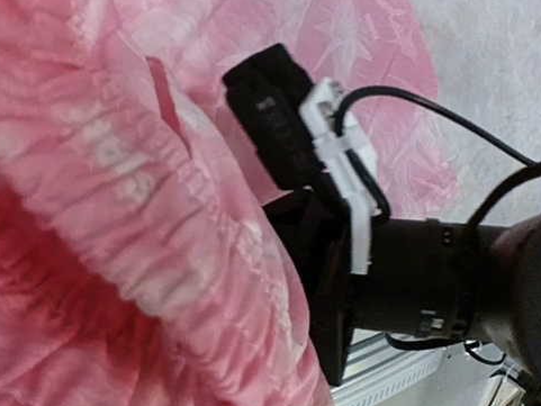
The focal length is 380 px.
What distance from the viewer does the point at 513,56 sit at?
433mm

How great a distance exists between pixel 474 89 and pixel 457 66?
0.149 feet

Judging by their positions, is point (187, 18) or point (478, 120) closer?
point (187, 18)

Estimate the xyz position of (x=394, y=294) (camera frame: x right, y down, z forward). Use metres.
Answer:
(0.054, 0.039, 0.158)

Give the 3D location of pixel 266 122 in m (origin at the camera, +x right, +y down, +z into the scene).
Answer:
(-0.001, -0.030, 0.139)

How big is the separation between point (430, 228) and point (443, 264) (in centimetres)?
2.0

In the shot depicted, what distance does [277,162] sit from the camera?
0.487 ft

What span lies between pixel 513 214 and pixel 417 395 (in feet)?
1.079

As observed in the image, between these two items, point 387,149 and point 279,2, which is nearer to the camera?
point 279,2

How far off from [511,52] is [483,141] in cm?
14.0

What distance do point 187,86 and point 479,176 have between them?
389mm

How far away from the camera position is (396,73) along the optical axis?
1.090ft

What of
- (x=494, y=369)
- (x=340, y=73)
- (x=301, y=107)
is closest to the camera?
(x=301, y=107)

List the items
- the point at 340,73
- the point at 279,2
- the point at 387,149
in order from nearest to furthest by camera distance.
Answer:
the point at 279,2 → the point at 340,73 → the point at 387,149

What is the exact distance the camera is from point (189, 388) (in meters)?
0.076

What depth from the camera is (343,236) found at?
6.44 inches

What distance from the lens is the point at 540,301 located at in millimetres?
79

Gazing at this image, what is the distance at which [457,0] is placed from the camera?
1.158ft

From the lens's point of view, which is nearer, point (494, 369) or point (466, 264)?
point (466, 264)

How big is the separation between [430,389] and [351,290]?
0.542 m

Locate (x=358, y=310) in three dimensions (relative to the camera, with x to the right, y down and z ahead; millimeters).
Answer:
(40, 49, 166)

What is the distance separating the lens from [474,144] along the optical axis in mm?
424

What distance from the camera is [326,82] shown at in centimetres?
14.5
